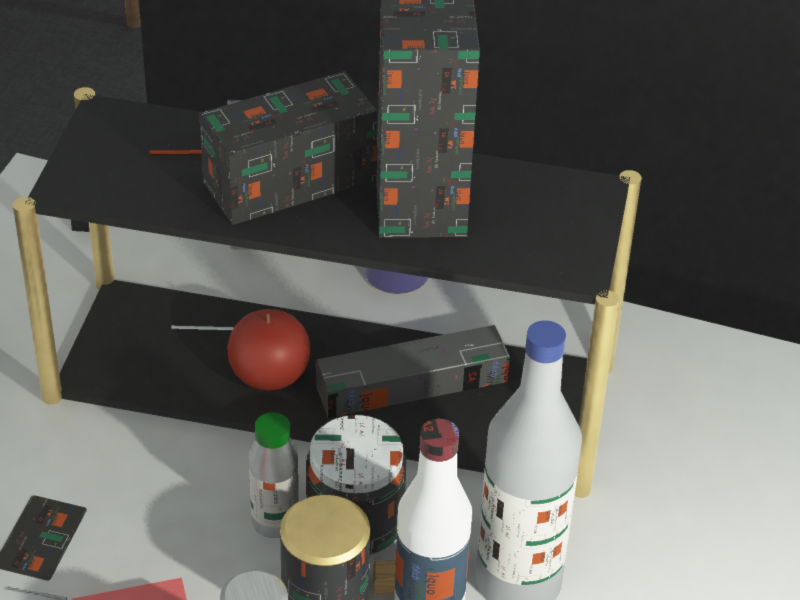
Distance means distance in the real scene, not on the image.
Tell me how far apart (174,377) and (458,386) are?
0.892ft

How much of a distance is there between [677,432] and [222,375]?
0.437 metres

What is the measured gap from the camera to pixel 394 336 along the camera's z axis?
1850mm

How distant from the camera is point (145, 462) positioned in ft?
5.690

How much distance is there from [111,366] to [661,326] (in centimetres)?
54.5

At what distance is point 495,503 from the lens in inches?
60.70

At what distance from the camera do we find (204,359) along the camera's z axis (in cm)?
182.0

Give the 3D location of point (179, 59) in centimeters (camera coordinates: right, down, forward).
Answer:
(-27.5, -30.0, 235.1)

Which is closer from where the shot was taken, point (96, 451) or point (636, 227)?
point (96, 451)

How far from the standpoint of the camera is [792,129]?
83.56 inches

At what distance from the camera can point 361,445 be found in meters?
1.623

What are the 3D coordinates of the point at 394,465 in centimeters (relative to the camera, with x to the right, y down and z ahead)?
(-0.5, 14.1, 160.8)

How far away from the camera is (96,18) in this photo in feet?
10.754

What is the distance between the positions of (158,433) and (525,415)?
431 millimetres

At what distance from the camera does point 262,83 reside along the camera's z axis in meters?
2.333

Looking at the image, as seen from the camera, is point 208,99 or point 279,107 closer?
point 279,107

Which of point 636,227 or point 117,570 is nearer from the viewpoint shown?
point 117,570
